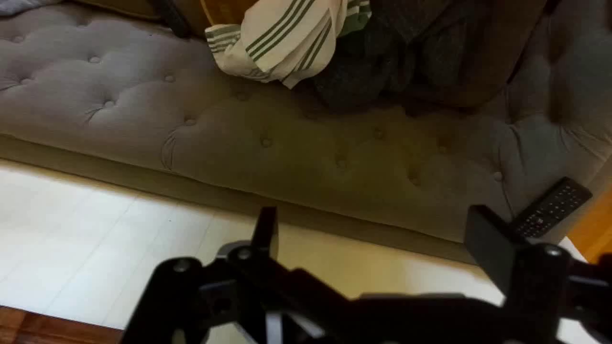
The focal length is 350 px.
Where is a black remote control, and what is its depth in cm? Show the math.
Pixel: (552, 208)
Opposite edges: (540, 195), (560, 221)
Span in the image = √((560 - 540)² + (221 - 195)²) = 33 px
Physical span ≈ 6.0 cm
Distance from the camera = focal length · physical span / span in the image = 350 · 6.0 / 33 = 63.6 cm
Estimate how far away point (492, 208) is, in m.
0.695
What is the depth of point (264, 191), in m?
0.687
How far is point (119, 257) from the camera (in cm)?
59.8
